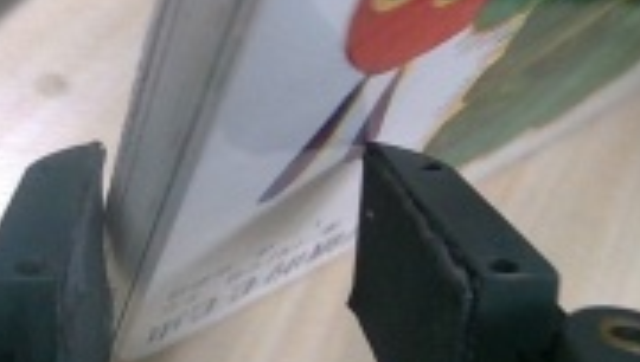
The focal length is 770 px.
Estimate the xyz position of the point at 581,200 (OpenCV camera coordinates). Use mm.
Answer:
(59, 4, 195)

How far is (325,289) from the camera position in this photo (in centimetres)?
15.3

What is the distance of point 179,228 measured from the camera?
3.42 inches

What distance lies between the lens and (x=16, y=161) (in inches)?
5.48

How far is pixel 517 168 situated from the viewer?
19.2cm

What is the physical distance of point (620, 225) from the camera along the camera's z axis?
0.642 feet

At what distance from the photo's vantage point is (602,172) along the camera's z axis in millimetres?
203

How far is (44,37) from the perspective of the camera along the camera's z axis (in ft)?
0.511

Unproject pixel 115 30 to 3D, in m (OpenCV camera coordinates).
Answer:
(-0.045, -0.033, 0.165)

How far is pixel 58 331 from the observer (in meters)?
0.068

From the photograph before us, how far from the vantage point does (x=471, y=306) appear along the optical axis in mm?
72
